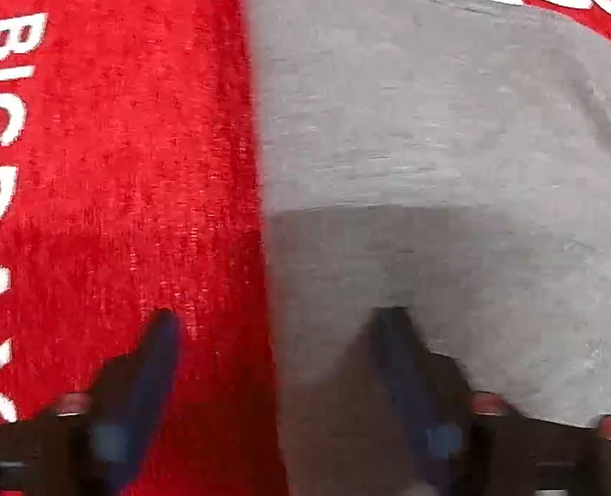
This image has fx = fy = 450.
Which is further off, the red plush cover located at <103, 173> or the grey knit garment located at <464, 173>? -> red plush cover
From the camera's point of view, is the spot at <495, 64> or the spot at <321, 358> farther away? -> spot at <495, 64>
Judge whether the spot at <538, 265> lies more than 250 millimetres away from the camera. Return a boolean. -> false
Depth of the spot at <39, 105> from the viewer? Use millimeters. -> 166
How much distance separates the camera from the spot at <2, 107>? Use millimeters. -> 164
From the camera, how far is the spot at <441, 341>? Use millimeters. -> 122
